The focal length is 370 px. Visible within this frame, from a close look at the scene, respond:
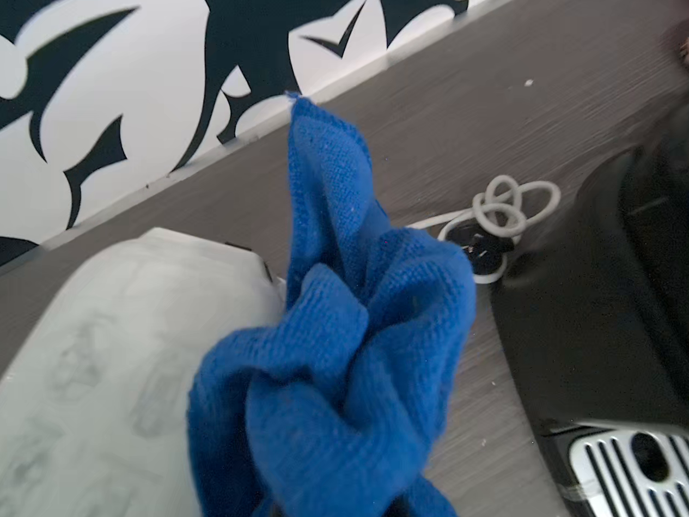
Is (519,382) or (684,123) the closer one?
(684,123)

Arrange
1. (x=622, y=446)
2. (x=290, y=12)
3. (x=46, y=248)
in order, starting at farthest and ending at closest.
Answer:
1. (x=46, y=248)
2. (x=290, y=12)
3. (x=622, y=446)

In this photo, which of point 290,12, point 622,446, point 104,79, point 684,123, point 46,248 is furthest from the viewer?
point 46,248

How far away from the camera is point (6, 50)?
0.27m

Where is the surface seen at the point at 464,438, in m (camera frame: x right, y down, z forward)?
(0.095, 0.133, 0.309)

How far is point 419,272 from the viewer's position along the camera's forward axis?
85 millimetres

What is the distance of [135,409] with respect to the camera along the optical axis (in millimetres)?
108

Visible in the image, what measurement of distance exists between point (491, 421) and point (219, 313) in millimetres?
268

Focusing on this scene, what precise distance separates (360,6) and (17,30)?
0.32 meters

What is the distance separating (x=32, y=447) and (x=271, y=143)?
363 mm

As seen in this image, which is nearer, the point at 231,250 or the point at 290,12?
the point at 231,250

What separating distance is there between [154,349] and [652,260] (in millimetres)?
177

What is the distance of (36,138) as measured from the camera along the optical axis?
0.33m

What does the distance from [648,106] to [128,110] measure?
1.733 feet

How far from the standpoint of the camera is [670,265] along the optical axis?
0.433ft

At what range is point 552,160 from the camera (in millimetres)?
367

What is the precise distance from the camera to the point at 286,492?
0.06 metres

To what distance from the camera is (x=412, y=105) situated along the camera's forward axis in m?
0.41

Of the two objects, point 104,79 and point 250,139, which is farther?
point 250,139

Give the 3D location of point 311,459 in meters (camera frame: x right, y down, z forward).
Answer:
(-0.006, 0.032, 0.065)

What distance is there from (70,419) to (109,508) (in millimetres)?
27

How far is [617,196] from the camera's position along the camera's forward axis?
156 millimetres

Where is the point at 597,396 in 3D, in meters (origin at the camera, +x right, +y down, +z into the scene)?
(0.129, 0.065, 0.199)
